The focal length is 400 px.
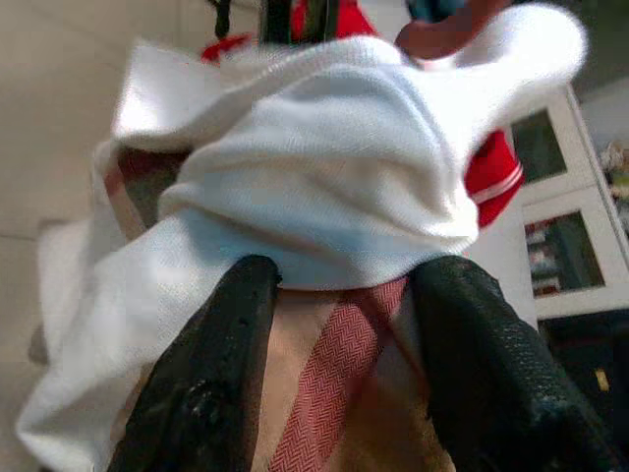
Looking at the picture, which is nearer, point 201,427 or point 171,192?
point 201,427

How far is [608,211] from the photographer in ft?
3.436

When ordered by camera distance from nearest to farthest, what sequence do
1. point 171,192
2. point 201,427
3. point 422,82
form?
1. point 201,427
2. point 422,82
3. point 171,192

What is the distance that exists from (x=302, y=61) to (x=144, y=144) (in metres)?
0.068

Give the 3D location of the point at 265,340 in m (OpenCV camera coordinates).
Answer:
(-0.010, 0.024, 0.085)

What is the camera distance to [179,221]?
4.14 inches

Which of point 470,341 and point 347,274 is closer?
point 470,341

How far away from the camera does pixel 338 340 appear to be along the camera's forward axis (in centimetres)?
9.7

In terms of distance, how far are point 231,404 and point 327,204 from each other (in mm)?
48

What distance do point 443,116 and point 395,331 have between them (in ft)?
0.165

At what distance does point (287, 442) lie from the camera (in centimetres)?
8.7

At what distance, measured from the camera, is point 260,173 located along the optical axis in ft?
0.307

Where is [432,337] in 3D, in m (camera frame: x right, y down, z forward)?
(0.025, 0.023, 0.084)

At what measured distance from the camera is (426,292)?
8.9 cm

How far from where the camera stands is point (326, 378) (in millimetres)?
93

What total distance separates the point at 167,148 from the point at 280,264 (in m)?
0.062

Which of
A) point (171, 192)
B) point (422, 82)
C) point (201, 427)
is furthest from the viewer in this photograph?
point (171, 192)

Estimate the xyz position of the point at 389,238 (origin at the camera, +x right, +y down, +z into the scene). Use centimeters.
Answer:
(1.7, 0.2, 9.0)

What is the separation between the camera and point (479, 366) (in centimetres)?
6.4

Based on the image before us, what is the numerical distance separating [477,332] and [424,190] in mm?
32

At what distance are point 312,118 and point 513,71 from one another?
0.046 metres

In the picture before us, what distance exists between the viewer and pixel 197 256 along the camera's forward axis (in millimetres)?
101
